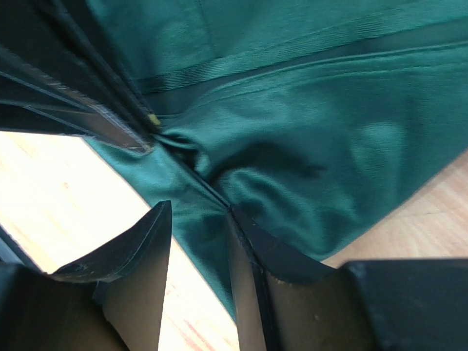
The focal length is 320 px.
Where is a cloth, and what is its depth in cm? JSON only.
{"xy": [322, 98], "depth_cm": 13.3}
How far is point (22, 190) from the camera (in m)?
0.22
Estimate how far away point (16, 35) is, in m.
0.09
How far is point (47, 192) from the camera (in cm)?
20.8
